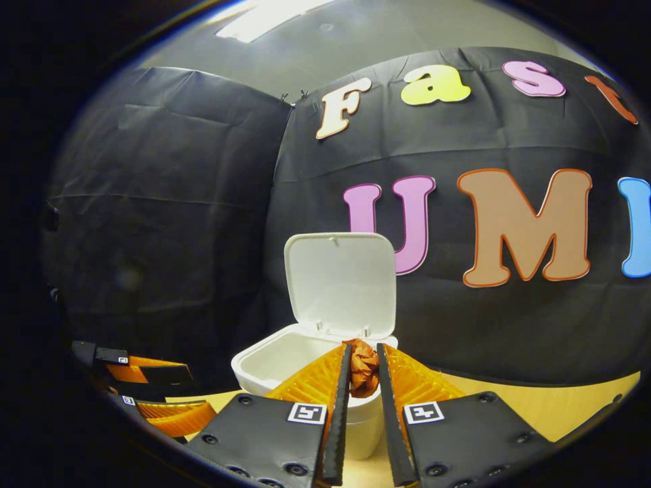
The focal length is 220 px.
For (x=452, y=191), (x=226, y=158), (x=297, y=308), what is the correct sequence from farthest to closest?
1. (x=226, y=158)
2. (x=452, y=191)
3. (x=297, y=308)

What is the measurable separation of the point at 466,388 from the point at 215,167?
1.21m

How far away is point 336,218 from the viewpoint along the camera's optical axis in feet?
2.38

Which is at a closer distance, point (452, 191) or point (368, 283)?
point (368, 283)

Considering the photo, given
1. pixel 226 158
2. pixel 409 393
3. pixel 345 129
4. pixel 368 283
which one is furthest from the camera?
pixel 226 158

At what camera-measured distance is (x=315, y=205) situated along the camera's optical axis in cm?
79.3

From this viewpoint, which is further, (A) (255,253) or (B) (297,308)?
(A) (255,253)

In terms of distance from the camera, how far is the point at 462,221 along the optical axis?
0.45 metres

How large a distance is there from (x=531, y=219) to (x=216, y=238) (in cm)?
101.4

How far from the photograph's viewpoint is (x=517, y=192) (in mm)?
339

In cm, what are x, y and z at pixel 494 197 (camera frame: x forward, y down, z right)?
(38.1, -13.0, 36.2)

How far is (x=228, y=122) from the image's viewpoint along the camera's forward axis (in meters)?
0.81

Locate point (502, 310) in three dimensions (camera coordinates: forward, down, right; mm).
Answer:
(369, 164, 401)

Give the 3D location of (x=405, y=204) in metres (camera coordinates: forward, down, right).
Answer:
(0.551, -0.123, 0.207)

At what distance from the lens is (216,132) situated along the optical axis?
0.79 meters

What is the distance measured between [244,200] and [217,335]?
2.156 ft

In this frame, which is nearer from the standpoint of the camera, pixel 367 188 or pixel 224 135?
pixel 367 188

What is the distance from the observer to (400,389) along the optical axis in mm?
74

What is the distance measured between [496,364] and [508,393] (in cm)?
10.7

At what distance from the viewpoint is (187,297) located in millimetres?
733

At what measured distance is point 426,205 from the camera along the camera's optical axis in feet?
1.68

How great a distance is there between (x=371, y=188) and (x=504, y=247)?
1.323 ft

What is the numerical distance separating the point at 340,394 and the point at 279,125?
4.070 ft
